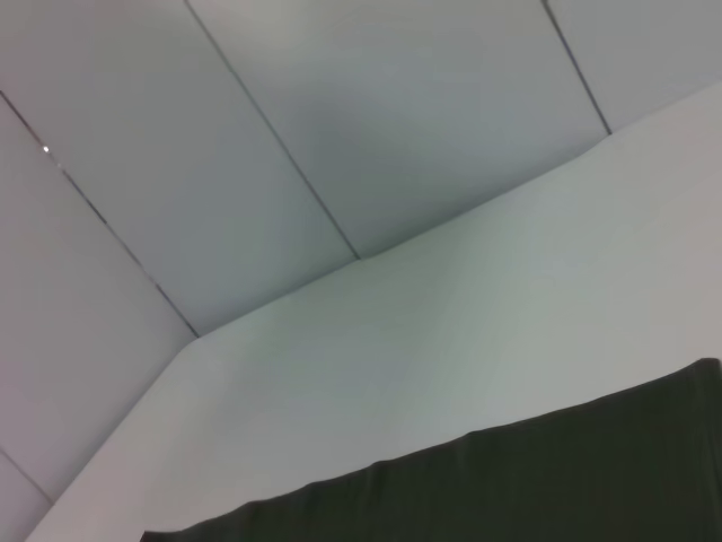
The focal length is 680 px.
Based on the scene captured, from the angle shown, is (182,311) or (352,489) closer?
(352,489)

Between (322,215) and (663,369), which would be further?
(322,215)

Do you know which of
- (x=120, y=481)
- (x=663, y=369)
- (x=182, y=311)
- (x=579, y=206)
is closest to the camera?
(x=663, y=369)

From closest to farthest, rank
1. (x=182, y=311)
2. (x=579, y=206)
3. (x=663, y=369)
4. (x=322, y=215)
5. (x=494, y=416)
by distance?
(x=663, y=369) → (x=494, y=416) → (x=579, y=206) → (x=322, y=215) → (x=182, y=311)

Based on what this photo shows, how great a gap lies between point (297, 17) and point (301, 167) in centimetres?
20.7

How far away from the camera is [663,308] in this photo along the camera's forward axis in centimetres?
49.2

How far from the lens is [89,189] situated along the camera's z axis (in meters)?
1.147

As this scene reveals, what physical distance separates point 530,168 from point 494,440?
49.2 cm

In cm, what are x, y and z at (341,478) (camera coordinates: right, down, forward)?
(-2.1, 16.6, 55.7)

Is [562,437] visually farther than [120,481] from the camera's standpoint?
No

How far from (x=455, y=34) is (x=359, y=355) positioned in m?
0.401

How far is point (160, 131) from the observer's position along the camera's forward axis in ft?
3.414

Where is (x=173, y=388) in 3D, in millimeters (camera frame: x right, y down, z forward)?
(-299, 178, 1056)

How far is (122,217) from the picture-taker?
1.159m

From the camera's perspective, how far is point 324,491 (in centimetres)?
55.4

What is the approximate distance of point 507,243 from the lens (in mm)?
760

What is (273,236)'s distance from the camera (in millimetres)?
1076

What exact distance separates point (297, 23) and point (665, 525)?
0.739 metres

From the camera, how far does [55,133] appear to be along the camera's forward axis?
111.0 centimetres

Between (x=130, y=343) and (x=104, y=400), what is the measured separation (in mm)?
107

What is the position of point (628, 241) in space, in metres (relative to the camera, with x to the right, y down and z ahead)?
(0.230, -0.028, 0.606)

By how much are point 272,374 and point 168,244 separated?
0.411 metres

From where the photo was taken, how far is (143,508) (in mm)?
745
